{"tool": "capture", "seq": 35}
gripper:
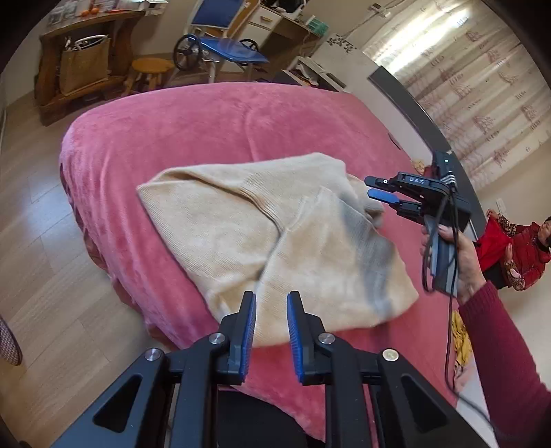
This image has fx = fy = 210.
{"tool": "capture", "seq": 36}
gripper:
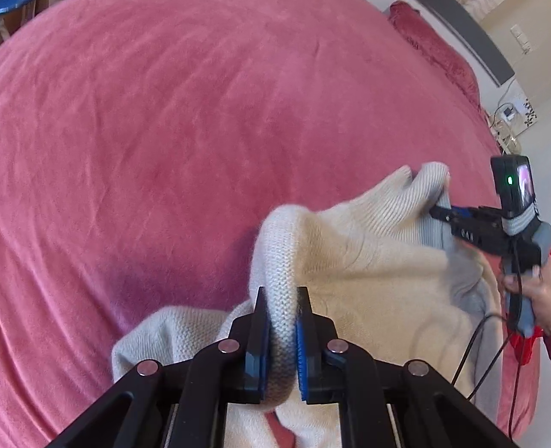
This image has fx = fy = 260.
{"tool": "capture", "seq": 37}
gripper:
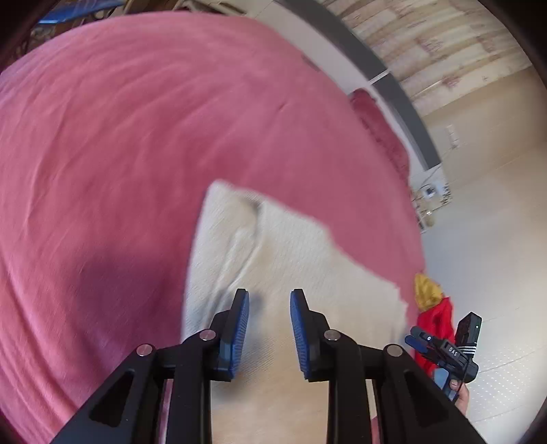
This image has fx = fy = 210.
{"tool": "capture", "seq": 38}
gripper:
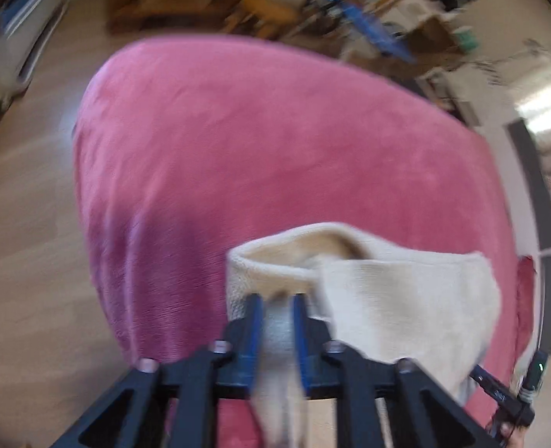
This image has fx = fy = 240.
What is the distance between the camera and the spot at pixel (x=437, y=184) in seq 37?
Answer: 132 cm
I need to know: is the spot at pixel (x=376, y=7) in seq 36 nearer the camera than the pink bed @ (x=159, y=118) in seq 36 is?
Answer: no
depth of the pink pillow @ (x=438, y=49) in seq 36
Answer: 90 cm
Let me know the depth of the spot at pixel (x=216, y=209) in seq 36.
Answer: 20 cm
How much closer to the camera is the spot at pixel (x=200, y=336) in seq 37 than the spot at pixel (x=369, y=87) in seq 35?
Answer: 118 cm
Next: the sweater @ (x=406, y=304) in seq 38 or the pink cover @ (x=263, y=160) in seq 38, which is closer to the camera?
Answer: the sweater
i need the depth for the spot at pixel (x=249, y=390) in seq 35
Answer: 18 cm
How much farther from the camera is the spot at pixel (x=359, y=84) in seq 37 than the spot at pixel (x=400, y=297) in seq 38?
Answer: 86 cm
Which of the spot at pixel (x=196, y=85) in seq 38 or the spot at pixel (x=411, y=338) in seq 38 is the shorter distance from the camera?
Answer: the spot at pixel (x=411, y=338) in seq 38
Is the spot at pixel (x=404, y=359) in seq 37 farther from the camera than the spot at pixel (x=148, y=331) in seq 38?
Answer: no
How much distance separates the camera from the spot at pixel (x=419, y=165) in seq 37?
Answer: 128 cm
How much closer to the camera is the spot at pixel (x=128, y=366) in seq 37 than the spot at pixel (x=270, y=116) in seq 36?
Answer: 22 cm
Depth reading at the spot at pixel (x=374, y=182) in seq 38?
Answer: 22 cm
